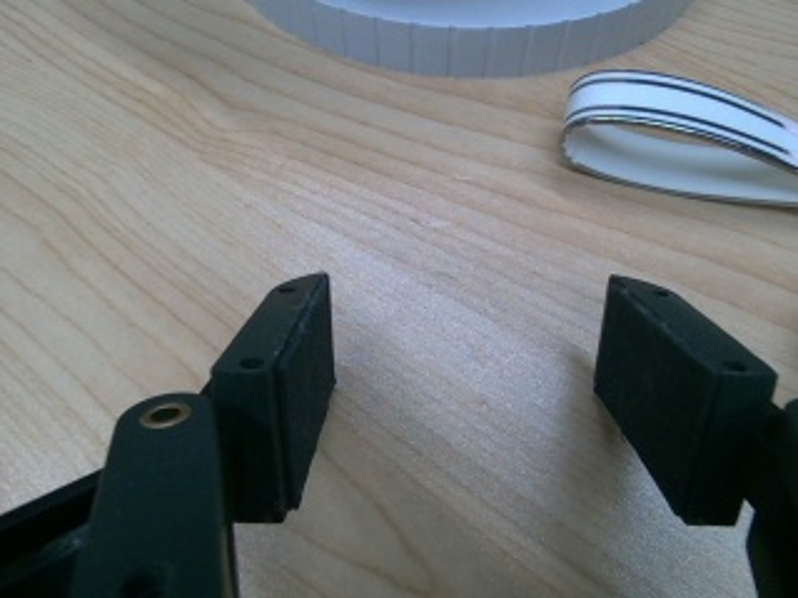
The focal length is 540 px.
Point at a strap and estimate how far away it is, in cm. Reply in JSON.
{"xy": [664, 133], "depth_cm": 12.0}
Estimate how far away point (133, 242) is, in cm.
12.4
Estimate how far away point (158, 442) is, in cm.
5.8
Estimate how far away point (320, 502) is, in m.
0.097
